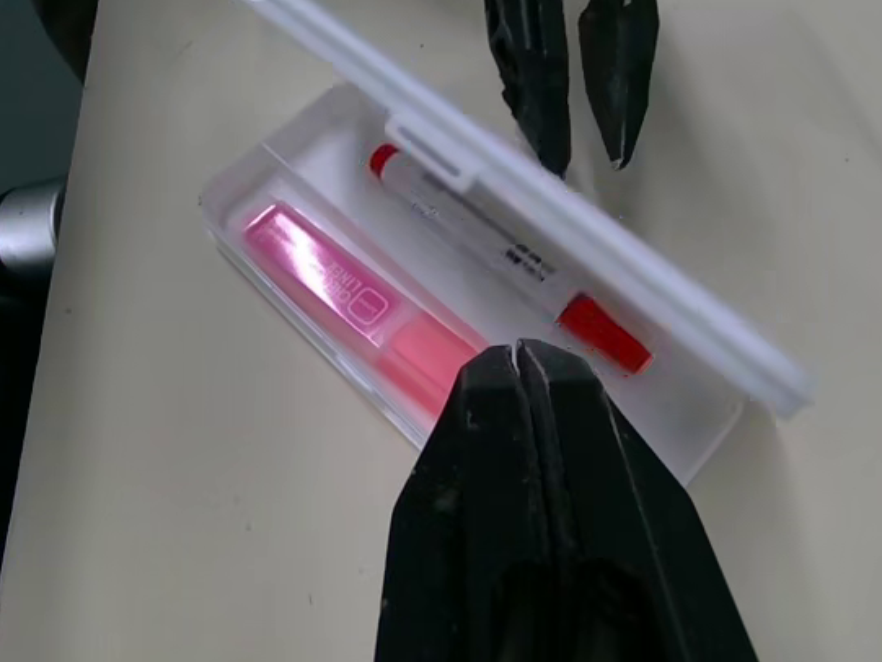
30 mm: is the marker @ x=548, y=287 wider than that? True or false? false
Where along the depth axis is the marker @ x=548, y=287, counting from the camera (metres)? It's 0.221 m away.
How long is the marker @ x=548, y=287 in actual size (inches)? 5.1 in.
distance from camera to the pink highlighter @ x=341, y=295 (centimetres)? Roughly 22.4 cm.
